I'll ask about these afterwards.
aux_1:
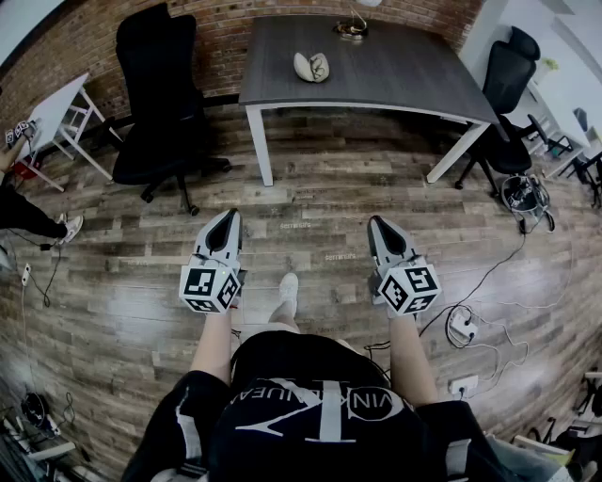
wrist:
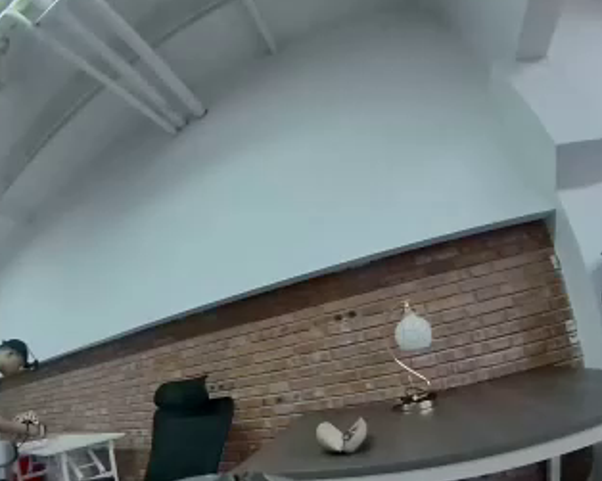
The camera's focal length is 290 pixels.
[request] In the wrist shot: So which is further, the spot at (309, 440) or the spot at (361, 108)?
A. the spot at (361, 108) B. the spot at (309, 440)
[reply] A. the spot at (361, 108)
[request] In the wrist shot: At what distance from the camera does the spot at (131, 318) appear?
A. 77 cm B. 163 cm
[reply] B. 163 cm
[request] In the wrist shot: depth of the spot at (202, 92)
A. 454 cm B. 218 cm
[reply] B. 218 cm
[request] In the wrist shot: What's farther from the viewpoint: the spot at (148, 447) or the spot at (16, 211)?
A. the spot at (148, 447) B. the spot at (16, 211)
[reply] B. the spot at (16, 211)
